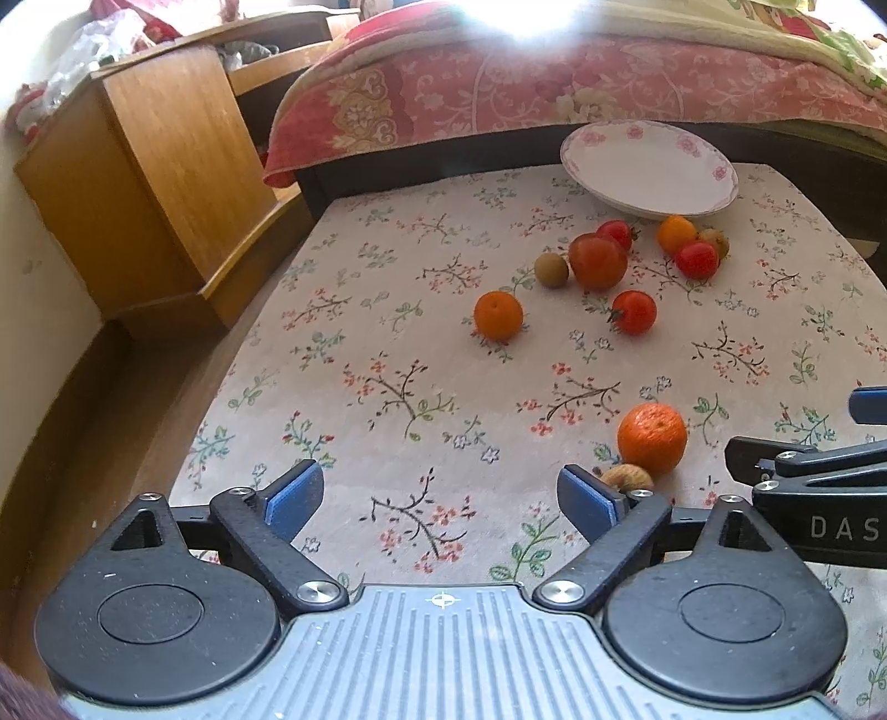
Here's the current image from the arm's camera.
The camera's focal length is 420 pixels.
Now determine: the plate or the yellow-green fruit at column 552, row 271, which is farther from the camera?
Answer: the plate
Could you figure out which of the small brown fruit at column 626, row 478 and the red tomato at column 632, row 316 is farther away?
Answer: the red tomato
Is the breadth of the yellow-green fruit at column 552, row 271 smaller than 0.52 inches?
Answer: no
